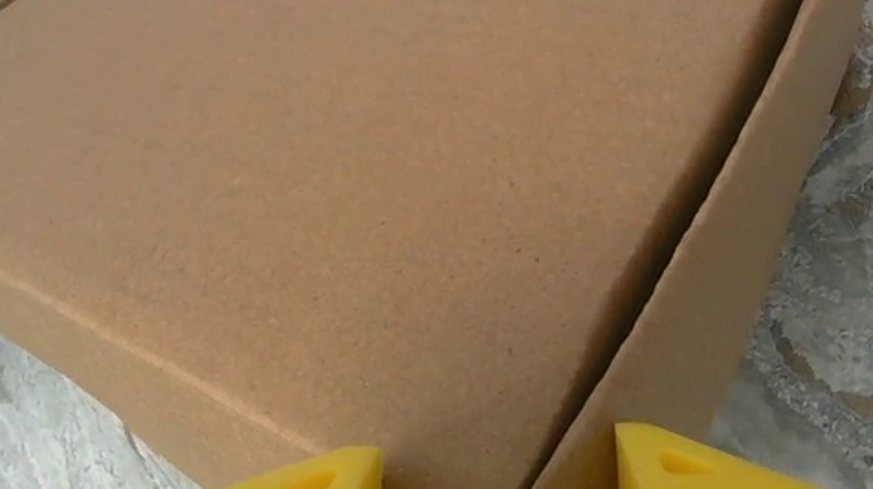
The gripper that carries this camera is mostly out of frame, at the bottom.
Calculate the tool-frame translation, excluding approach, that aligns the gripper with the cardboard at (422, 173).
Left by 0.012 meters, up by 0.021 meters
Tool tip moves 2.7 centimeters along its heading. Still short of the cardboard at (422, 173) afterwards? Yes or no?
Yes
